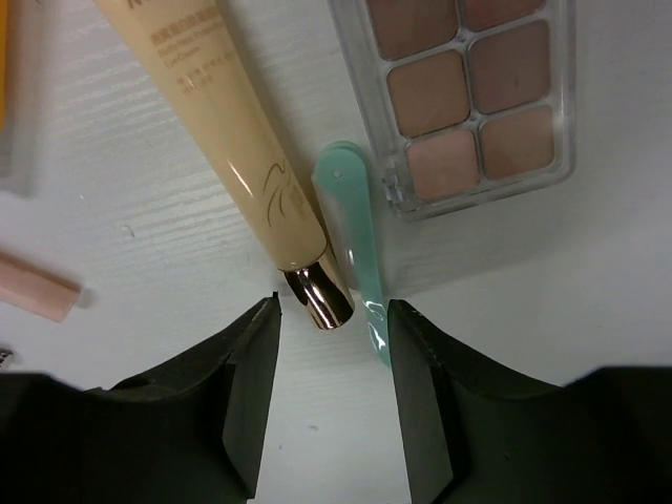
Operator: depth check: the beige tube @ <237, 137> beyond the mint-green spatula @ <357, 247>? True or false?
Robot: false
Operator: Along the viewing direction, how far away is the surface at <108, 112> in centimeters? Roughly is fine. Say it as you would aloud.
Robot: eleven centimetres
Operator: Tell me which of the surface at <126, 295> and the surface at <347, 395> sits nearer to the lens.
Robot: the surface at <126, 295>
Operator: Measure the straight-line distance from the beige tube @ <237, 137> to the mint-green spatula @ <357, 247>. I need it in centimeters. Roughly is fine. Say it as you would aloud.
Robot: five centimetres
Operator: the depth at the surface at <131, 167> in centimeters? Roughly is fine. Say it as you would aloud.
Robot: twelve centimetres
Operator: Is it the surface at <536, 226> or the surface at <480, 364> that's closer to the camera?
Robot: the surface at <480, 364>
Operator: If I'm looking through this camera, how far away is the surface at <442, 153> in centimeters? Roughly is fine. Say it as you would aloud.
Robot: twelve centimetres
